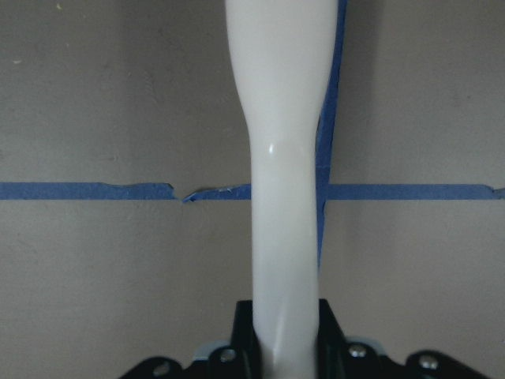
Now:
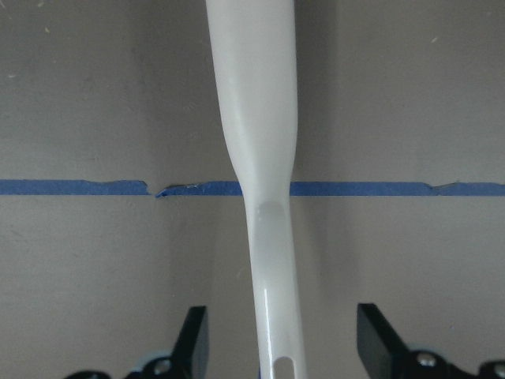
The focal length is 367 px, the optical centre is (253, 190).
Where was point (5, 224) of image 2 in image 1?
[11, 232]
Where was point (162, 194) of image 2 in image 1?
[191, 199]
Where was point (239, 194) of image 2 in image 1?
hidden
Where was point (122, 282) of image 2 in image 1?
[144, 296]
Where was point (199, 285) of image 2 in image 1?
[229, 298]
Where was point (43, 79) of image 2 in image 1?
[54, 65]
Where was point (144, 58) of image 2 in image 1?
[172, 41]
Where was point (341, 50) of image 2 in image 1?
[402, 32]
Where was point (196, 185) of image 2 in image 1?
[229, 189]
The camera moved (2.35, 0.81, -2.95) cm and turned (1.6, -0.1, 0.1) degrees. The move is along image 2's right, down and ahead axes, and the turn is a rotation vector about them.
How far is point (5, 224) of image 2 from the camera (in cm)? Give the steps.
Same point in image 1: (11, 232)
Lens distortion: small
With the camera's turn undone = (11, 232) rotated by (-1.6, 0.1, -0.1) degrees = (11, 243)
Shift in y = 243 - 224 = 19 px
Pixels from centre = 243 - 190 = 53 px
Depth = (focal length × move down - pixels from centre × move ahead) / shift = (367 × 0.81 - 53 × (-2.95)) / 19 = (297.27 - (-156.35)) / 19 = 453.62 / 19 = 23.9 cm
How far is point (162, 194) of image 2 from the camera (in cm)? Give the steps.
Same point in image 1: (191, 199)
Lens distortion: small
With the camera's turn undone = (191, 199) rotated by (-1.6, 0.1, -0.1) degrees = (192, 209)
Shift in x = 192 - 162 = 30 px
Pixels from centre = 192 - 253 = -61 px
Depth = (focal length × move right - pixels from centre × move ahead) / shift = (367 × 2.35 - (-61) × (-2.95)) / 30 = (862.45 - 179.95) / 30 = 682.5 / 30 = 22.8 cm
